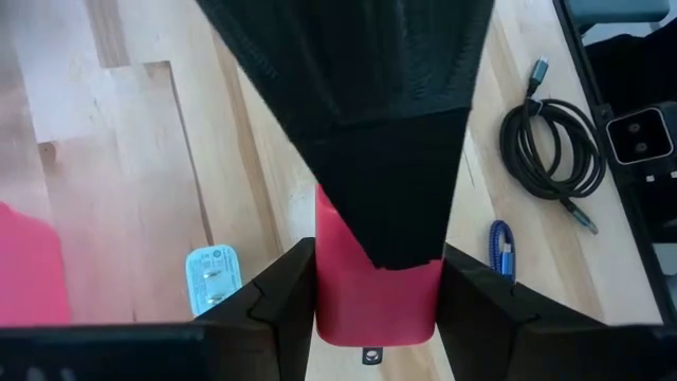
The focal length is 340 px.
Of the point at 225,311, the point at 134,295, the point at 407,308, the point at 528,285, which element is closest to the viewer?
the point at 225,311

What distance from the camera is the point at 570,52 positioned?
335 millimetres

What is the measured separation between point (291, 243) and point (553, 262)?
228 mm

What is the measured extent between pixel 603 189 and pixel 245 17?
1.259ft

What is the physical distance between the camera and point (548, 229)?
299 mm

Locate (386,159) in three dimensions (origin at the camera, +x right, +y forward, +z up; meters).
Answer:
(0.007, 0.052, 0.005)

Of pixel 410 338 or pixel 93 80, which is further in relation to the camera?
pixel 93 80

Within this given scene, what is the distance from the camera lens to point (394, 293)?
0.283 feet

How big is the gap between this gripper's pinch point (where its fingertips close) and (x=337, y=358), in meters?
0.161

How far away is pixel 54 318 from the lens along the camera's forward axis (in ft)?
0.660

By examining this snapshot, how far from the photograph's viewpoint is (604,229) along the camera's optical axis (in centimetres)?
31.5

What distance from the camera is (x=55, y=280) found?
8.03 inches

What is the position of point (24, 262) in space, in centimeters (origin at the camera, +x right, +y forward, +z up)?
(-18.8, 20.2, -4.1)

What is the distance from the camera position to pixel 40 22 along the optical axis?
8.75 inches

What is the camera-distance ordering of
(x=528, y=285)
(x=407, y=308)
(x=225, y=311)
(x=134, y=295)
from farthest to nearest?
(x=528, y=285) → (x=134, y=295) → (x=407, y=308) → (x=225, y=311)

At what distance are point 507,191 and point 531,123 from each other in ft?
0.232

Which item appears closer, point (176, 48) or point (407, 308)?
point (407, 308)

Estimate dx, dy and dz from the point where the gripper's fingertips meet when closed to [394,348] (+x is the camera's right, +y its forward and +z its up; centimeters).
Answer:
(2.9, 14.0, -9.4)

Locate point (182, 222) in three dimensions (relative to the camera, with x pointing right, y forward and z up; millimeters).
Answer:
(-105, 227, -19)

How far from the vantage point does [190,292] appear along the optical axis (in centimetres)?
18.4

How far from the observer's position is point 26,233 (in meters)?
0.204

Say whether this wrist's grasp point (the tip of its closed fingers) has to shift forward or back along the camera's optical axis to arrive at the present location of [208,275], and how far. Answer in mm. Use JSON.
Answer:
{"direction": "forward", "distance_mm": 77}

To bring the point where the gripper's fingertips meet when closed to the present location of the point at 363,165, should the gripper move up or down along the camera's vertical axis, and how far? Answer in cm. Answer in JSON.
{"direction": "up", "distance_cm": 2.3}

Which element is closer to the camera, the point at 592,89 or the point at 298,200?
the point at 298,200

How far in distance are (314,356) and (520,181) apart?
0.719 ft

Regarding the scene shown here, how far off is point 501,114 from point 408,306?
0.270m

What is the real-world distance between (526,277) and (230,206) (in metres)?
0.246
